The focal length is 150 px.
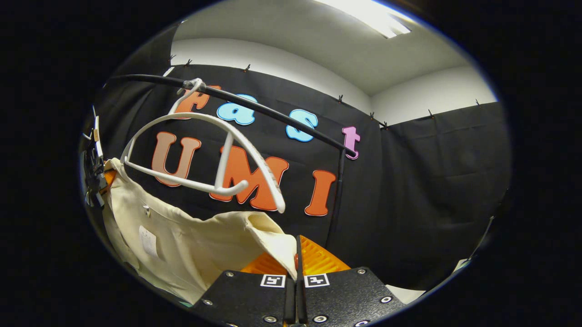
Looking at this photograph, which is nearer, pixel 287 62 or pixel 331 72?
pixel 287 62

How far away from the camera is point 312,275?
0.068 m

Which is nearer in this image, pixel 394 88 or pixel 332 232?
pixel 332 232

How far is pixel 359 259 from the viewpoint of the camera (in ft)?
2.947

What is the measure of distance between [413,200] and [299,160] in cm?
91.9

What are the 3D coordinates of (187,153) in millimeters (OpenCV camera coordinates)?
(-589, -86, 666)

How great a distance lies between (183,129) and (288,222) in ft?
2.901

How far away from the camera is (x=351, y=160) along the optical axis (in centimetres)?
97.7

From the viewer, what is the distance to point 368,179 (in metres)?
1.005

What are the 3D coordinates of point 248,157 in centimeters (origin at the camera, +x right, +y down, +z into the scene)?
(-23.9, -5.8, 77.4)

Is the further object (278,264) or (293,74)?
(293,74)

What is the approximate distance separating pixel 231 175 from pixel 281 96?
0.665 m

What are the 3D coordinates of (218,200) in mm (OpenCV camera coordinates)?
(-401, 213, 704)

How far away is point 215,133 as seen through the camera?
733mm

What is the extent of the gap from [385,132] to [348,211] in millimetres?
946

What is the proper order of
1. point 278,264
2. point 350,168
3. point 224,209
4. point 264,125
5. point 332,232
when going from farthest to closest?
1. point 350,168
2. point 264,125
3. point 224,209
4. point 332,232
5. point 278,264

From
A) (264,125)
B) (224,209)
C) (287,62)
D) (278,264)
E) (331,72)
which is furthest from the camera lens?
(331,72)

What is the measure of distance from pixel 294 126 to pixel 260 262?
0.972ft

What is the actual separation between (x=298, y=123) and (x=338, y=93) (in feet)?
6.085

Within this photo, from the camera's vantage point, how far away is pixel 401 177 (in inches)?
36.58

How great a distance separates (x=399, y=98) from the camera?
143.8 centimetres

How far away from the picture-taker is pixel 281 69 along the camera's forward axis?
4.519ft

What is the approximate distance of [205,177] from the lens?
0.699 meters
